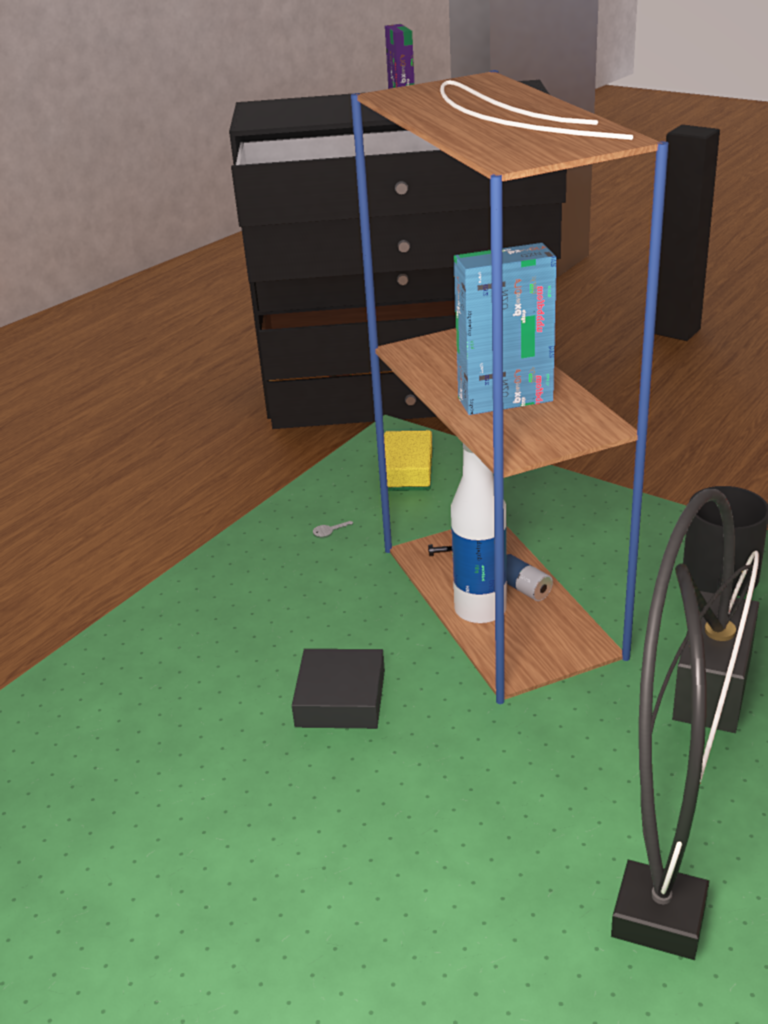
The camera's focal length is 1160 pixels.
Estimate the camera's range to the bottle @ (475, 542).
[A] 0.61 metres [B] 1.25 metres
B
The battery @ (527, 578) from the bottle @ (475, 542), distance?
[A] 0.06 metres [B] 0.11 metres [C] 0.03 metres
B
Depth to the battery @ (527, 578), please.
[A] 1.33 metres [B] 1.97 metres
A
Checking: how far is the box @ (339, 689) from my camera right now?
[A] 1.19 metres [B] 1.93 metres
A
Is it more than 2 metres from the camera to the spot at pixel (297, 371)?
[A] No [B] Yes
B
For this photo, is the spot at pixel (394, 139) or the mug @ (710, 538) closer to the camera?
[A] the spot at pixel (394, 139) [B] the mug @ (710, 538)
B
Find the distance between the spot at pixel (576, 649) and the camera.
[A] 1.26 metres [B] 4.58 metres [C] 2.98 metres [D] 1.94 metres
A
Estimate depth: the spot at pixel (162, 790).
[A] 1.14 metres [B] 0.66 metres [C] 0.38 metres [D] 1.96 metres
A
